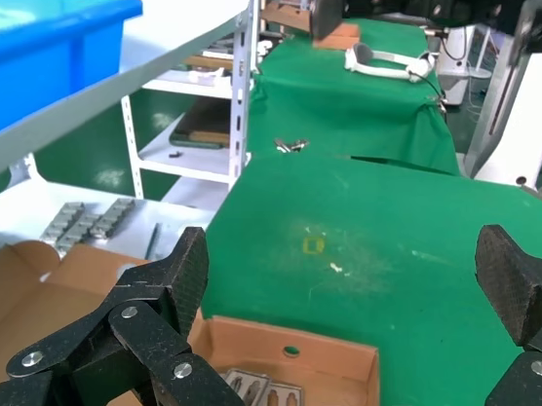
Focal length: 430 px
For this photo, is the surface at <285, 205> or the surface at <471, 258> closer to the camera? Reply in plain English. Between the surface at <471, 258> and the surface at <285, 205>, the nearer to the camera turns out to be the surface at <471, 258>.
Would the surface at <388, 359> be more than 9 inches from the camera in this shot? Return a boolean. True
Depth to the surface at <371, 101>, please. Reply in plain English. From where the picture was taken, the surface at <371, 101> is about 50 inches away.
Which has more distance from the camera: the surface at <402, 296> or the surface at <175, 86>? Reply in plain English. In terms of distance to the camera, between the surface at <175, 86> and the surface at <402, 296> the larger belongs to the surface at <175, 86>.
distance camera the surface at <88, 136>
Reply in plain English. The surface at <88, 136> is at a depth of 100 inches.
